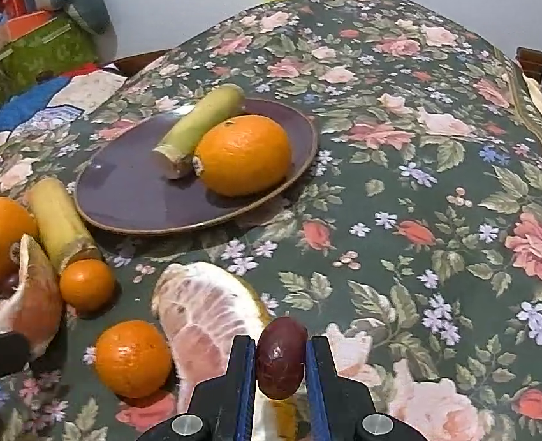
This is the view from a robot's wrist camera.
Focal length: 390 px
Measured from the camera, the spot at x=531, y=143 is 293 millimeters away.
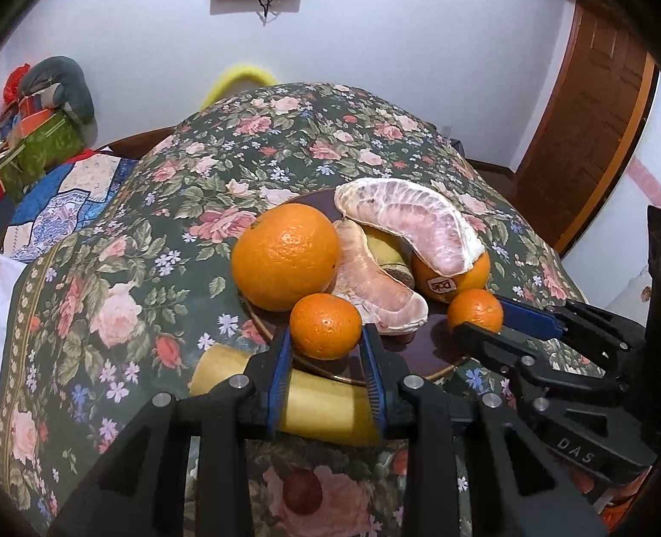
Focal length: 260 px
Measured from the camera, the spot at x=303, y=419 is 111 millimeters away.
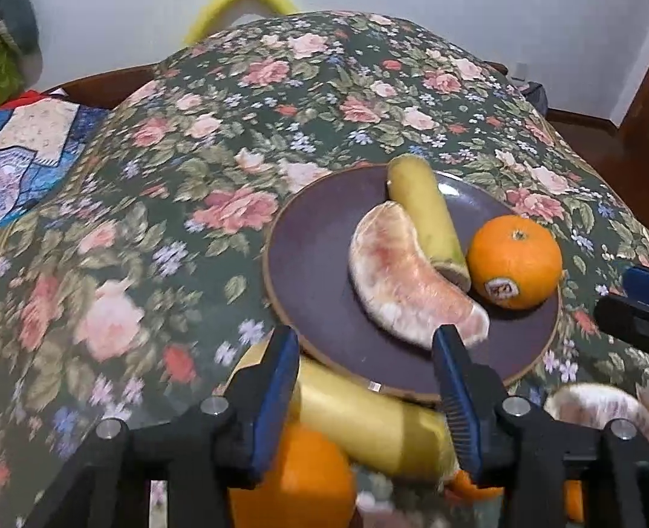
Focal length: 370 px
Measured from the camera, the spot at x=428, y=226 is 220 millimeters away.
